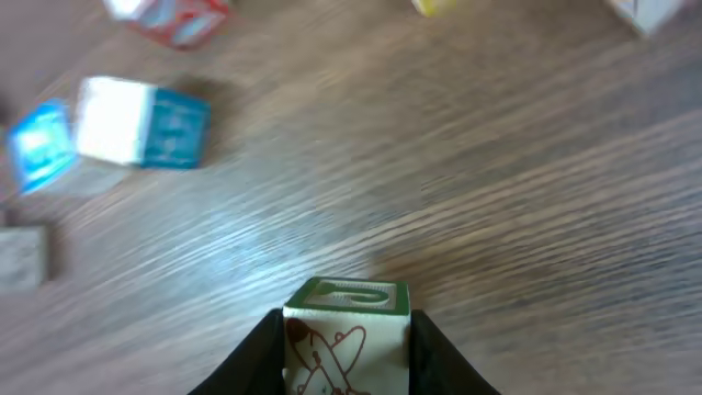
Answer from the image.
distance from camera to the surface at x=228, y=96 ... 0.148 metres
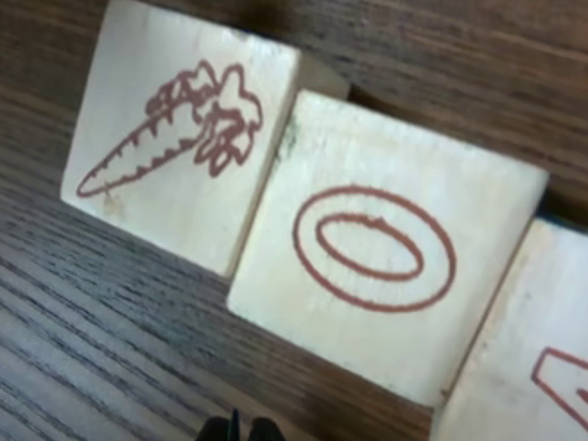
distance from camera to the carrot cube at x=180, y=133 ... 0.074 metres
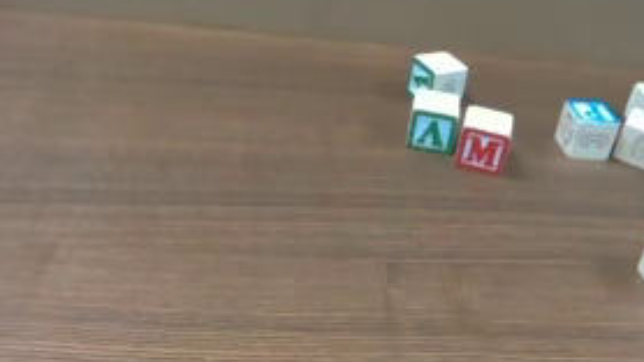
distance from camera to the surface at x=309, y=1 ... 0.599 metres
